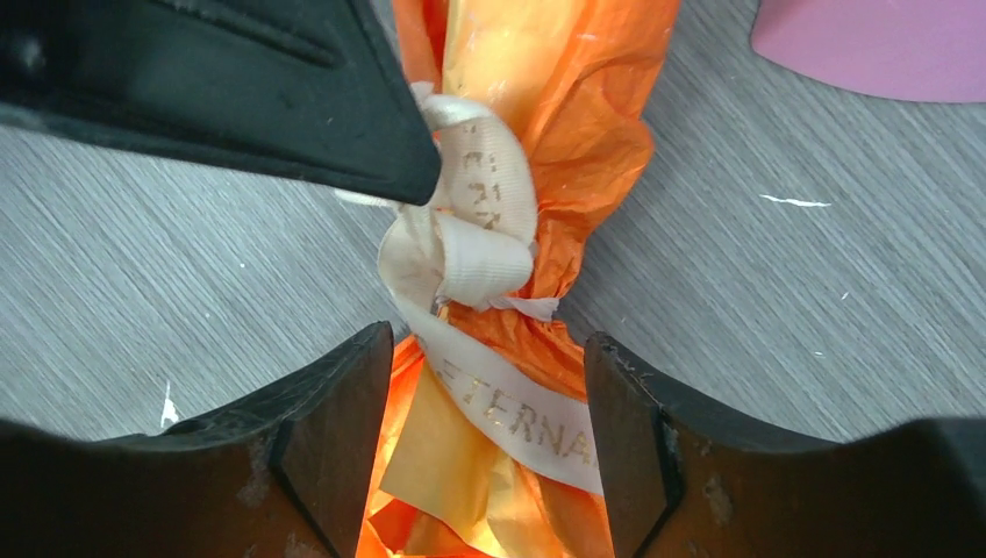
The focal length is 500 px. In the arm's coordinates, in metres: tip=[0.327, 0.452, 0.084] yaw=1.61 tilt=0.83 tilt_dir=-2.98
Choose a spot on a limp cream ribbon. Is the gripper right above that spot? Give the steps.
Limp cream ribbon: pixel (457, 243)
Going straight down, the gripper lands at: (485, 337)
Gap right in the picture: about -0.004 m
Gap up in the picture: about 0.028 m
Picture right, in the arm's axes = (cos(yaw), sin(yaw)) = (cos(1.61), sin(1.61)) = (-0.039, 0.999)
Picture up, in the arm's axes = (-sin(yaw), cos(yaw)) = (-0.999, -0.039)
Move = gap right * picture right + gap up * picture up = -0.004 * (-0.039, 0.999) + 0.028 * (-0.999, -0.039) = (-0.028, -0.005) m
Goal = tip + move = (0.327, 0.452) + (-0.028, -0.005) = (0.299, 0.447) m
Distance to move = sqrt((-0.028)^2 + (-0.005)^2) = 0.028 m
Lined up (within 0.02 m)? 0.028 >= 0.02, so no
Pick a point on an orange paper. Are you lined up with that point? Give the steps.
Orange paper: pixel (556, 61)
Going straight down, the gripper lands at: (485, 337)
Gap right in the picture: about 0.021 m
Gap up in the picture: about 0.076 m
Picture right, in the arm's axes = (cos(yaw), sin(yaw)) = (cos(1.61), sin(1.61)) = (-0.039, 0.999)
Picture up, in the arm's axes = (-sin(yaw), cos(yaw)) = (-0.999, -0.039)
Move = gap right * picture right + gap up * picture up = 0.021 * (-0.039, 0.999) + 0.076 * (-0.999, -0.039) = (-0.077, 0.018) m
Goal = tip + move = (0.327, 0.452) + (-0.077, 0.018) = (0.250, 0.470) m
Distance to move = sqrt((-0.077)^2 + 0.018^2) = 0.079 m
Lined up (within 0.02 m)? 0.079 >= 0.02, so no
